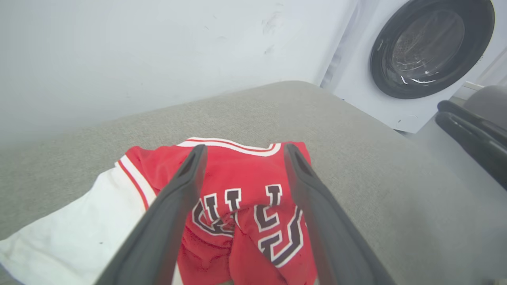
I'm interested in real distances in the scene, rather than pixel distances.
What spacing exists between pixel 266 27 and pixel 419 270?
25.29 inches

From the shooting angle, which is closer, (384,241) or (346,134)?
(384,241)

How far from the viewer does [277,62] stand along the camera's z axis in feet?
2.35

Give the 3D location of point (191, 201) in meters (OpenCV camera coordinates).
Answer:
(-0.026, 0.028, 0.083)

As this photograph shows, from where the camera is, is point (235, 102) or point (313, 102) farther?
point (313, 102)

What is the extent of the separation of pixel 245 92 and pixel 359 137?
0.26 metres

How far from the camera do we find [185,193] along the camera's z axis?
77mm

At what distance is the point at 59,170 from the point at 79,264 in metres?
0.12

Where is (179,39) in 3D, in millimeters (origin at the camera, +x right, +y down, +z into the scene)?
(-175, -238, 461)

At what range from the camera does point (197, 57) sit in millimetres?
519

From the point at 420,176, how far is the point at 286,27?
0.56 meters

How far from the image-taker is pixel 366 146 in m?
0.37

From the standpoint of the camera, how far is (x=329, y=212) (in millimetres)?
65

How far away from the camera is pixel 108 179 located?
0.21 m

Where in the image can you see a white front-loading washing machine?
[420, 59]

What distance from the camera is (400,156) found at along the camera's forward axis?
0.37 meters

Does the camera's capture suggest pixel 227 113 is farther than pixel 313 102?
No

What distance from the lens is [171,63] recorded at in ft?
1.59
